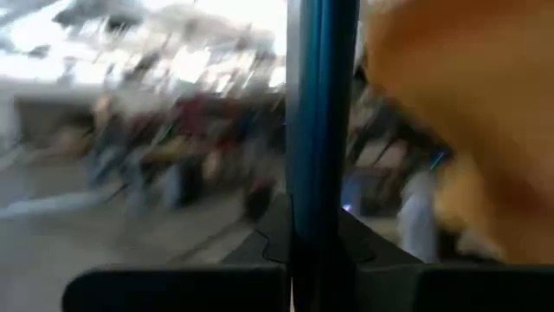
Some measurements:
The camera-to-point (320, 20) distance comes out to 0.06m.
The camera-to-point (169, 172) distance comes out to 3.84m.
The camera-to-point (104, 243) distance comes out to 2.68m.
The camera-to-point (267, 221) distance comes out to 0.08m.
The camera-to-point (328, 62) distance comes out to 0.06m.
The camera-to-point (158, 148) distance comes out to 3.95m.
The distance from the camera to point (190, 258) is 2.36m.
